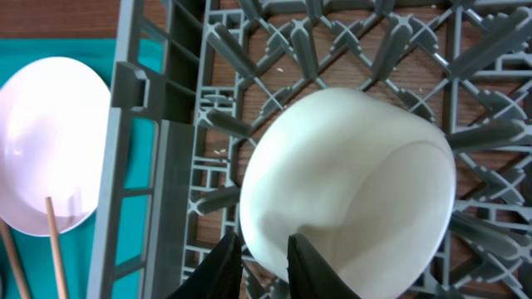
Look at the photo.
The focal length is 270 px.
As the image shows it, is the chopstick at (54, 233) left or right of the dish rack at (471, 63)?

left

With respect to the dish rack at (471, 63), is the pale pink plate at (54, 95) on the right or the left as seen in the photo?

left

Ignoring horizontal offset, is the pale pink plate at (54, 95) down or up from the chopstick at (54, 233) in the frame?

up

what move in the camera's directions, left/right, up/down and forward/back, gets the teal tray at (21, 51) to where the pale pink plate at (54, 95) is?

5.7 cm to the right; 5.8 cm down; 2.3 cm back

